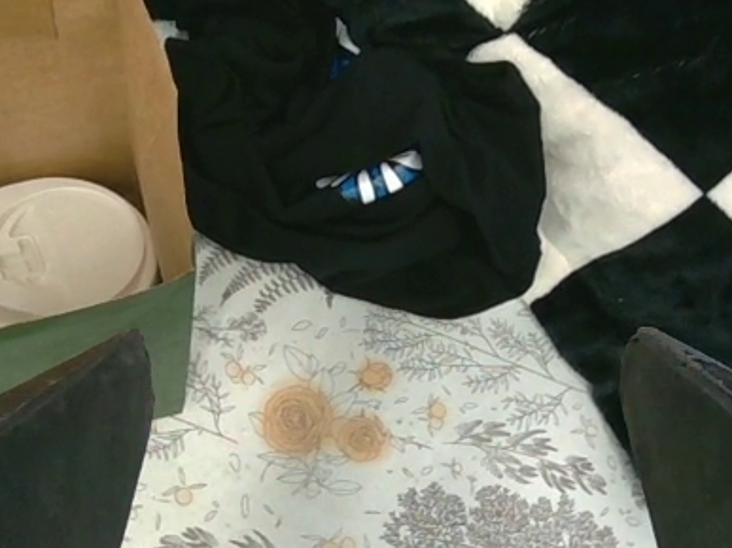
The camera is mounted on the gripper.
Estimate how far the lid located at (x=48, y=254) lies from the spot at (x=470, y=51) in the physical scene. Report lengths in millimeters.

251

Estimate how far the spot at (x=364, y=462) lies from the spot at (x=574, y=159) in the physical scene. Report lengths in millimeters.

217

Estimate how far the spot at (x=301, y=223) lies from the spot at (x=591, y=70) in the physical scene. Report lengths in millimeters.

178

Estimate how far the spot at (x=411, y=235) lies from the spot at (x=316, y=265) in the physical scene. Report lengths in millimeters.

57

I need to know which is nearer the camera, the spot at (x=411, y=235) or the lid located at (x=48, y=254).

lid located at (x=48, y=254)

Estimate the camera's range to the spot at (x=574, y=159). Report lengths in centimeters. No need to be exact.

46

